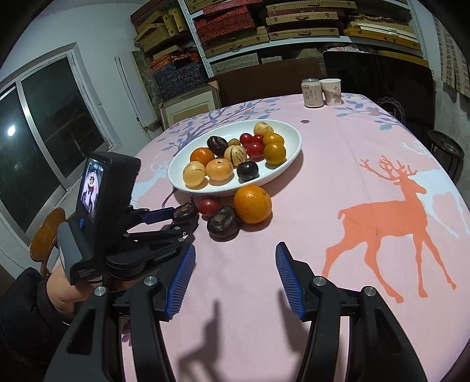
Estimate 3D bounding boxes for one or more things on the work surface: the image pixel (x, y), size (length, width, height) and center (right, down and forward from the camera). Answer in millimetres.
1. orange fruit: [252, 204]; [42, 34, 39]; [23, 22, 215] mm

